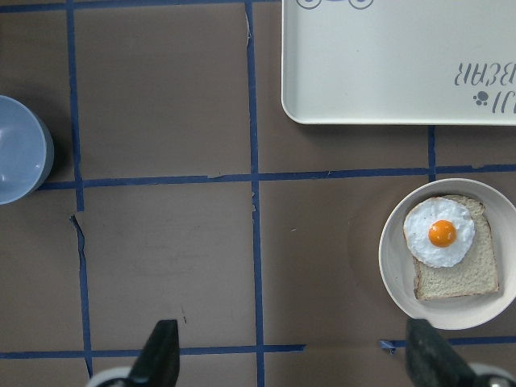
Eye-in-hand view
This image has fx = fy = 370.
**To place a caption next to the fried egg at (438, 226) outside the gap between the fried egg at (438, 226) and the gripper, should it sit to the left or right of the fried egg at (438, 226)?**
right

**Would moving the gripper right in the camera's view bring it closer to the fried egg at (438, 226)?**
yes

